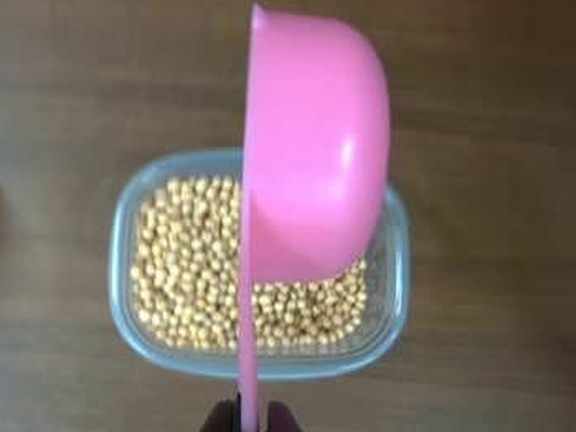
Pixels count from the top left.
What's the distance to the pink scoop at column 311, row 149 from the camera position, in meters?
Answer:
Approximately 0.102 meters.
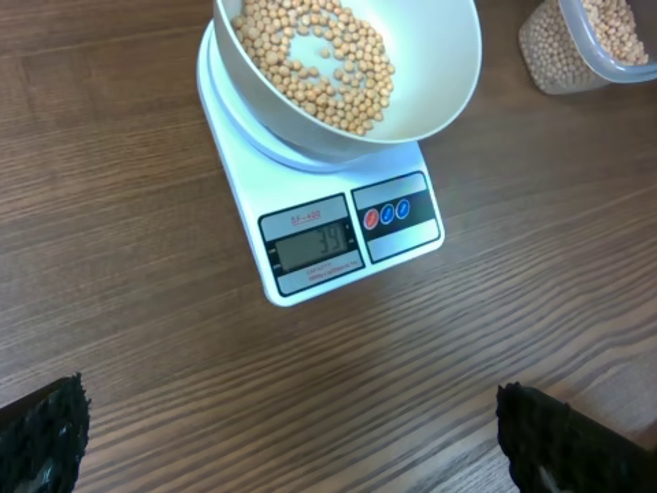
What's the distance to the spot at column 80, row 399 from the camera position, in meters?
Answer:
Approximately 0.091 meters.
